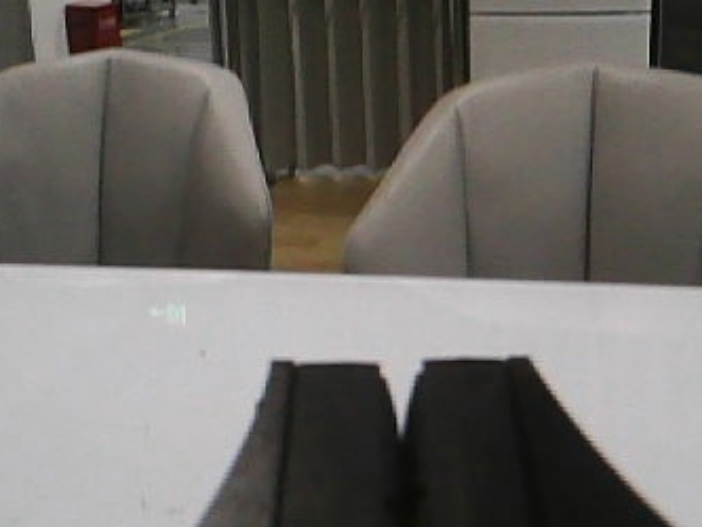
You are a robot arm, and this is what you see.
Q1. Work out which of the point at (574, 397) and the point at (393, 511) is closer to the camera.
A1. point at (393, 511)

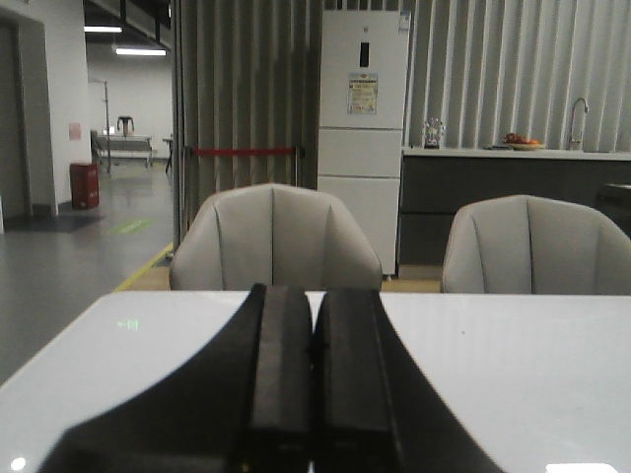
Q2. Work out which of the point at (308, 401) and the point at (304, 269) is closer to the camera.
A2. point at (308, 401)

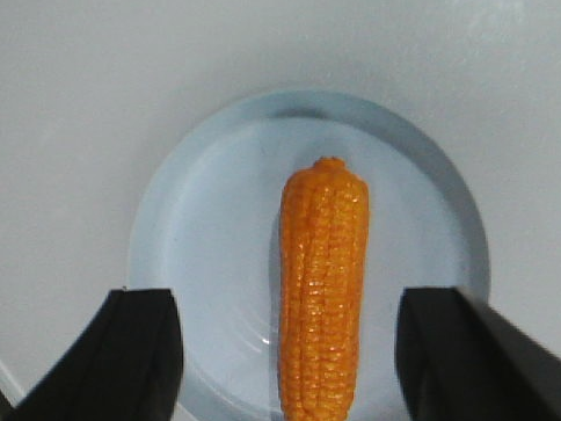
Q3. Work out which of the point at (137, 256) and the point at (104, 371) is closer to the camera.
A3. point at (104, 371)

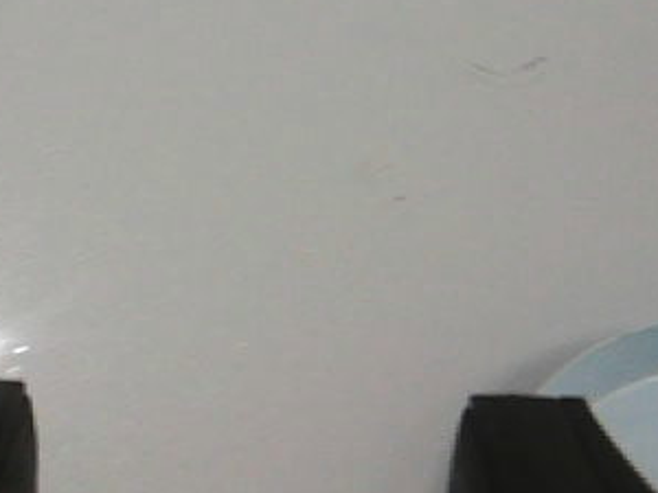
Q4. Work out which of the point at (525, 268) and the point at (264, 1) is closer to the camera.
A4. point at (525, 268)

